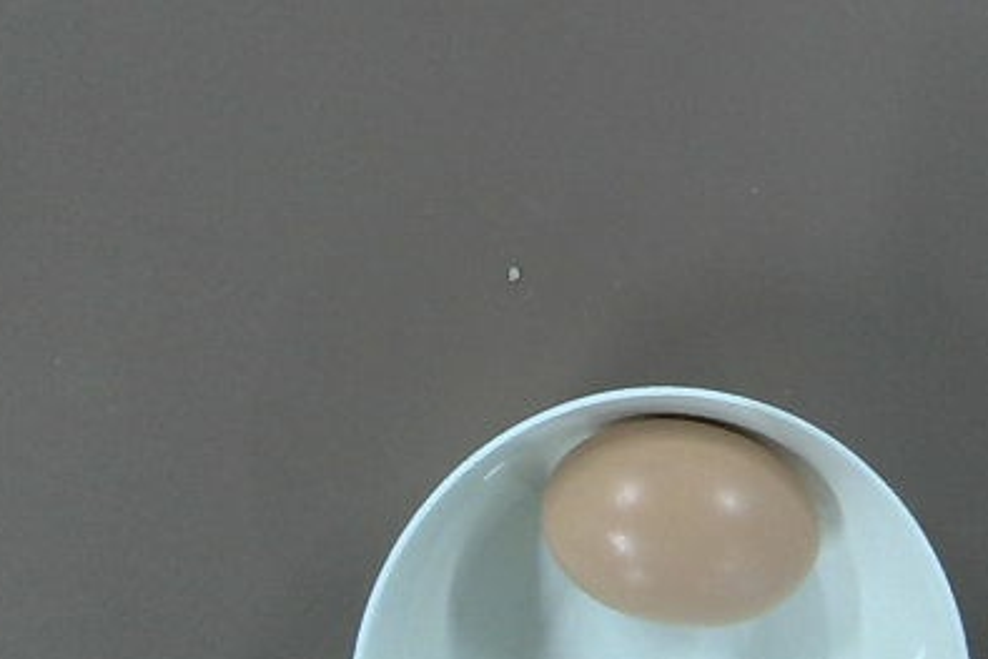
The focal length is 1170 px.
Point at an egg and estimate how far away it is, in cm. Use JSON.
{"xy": [680, 519], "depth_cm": 23.9}
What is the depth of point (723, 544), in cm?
23.8
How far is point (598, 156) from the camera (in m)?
0.283
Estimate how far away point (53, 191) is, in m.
0.273
